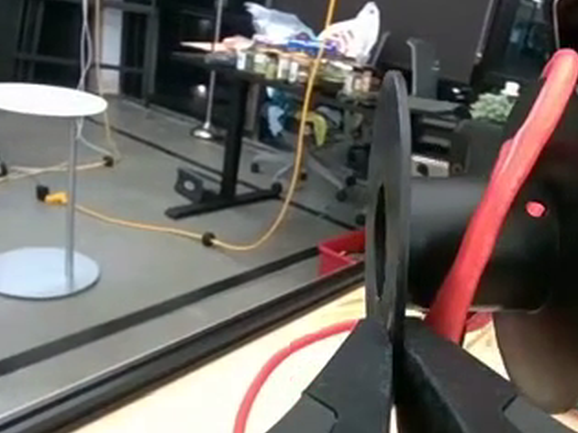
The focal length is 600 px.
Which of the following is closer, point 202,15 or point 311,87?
point 311,87

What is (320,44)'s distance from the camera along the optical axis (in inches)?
101.11

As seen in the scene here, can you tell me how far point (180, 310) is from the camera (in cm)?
217.6

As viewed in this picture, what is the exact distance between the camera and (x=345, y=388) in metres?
0.07

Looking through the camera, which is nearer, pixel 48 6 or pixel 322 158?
pixel 322 158

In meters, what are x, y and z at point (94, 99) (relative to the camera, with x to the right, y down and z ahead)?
(-0.673, -0.403, 2.129)

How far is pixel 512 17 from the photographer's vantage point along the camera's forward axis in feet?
11.67

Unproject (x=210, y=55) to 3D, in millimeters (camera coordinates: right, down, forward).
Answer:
(-339, -698, 2651)

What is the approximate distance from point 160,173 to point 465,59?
1.98 meters

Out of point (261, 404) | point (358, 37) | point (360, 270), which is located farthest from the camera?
point (358, 37)

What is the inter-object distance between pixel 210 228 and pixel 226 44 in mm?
881

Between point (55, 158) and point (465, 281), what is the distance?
3705 millimetres

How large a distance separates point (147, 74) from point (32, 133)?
1.56m

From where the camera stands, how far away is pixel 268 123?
4.02 m

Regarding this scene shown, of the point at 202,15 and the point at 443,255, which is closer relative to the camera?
the point at 443,255

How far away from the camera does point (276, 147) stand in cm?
406.3

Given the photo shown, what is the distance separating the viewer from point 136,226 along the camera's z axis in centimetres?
285.6

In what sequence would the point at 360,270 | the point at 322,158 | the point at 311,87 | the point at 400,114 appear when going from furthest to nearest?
the point at 322,158, the point at 311,87, the point at 360,270, the point at 400,114

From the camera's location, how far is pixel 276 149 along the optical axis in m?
4.06

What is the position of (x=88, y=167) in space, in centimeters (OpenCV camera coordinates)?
(-116.7, -28.1, 357.4)

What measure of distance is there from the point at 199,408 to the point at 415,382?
39.3 centimetres

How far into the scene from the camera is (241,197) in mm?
3413

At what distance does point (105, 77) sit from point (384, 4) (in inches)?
105.27
